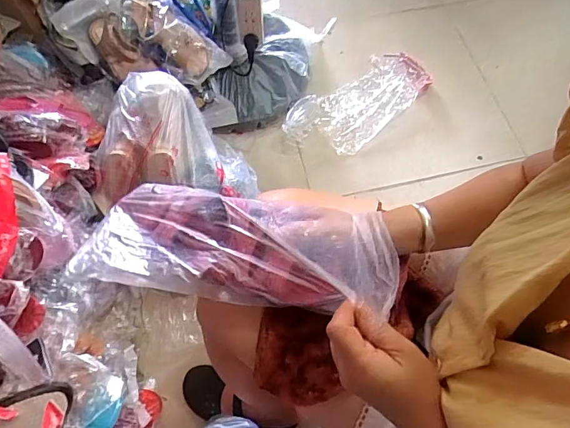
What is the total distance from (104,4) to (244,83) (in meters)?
0.37

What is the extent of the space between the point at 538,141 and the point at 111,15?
1.15 m

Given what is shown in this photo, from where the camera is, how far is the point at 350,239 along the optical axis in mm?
422

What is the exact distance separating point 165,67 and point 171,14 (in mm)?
129

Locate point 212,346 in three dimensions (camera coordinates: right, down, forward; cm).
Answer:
(-9.3, 17.0, 54.1)

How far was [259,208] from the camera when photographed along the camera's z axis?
0.46 m

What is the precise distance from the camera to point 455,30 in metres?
1.36

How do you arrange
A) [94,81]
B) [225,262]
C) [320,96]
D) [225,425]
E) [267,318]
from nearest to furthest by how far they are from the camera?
[225,262], [267,318], [225,425], [94,81], [320,96]

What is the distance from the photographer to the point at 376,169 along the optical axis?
3.699 ft

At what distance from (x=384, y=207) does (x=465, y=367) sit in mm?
826

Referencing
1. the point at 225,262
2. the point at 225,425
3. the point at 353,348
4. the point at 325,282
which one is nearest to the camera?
the point at 353,348

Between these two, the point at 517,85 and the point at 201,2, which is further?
the point at 517,85

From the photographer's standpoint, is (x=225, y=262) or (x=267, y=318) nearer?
(x=225, y=262)

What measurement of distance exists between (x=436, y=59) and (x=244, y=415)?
1.11 meters

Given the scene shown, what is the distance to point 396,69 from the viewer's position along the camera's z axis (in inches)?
49.97

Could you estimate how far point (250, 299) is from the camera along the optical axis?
0.43 metres

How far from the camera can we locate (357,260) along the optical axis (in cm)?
39.6

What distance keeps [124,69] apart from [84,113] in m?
0.14

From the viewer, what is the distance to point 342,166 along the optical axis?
112.0cm

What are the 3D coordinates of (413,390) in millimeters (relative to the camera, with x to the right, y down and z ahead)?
(101, 138, 331)

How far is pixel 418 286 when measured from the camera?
0.53m

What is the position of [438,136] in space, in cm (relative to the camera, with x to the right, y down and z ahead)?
(43.3, -21.7, 119.3)

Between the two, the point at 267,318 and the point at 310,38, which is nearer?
the point at 267,318
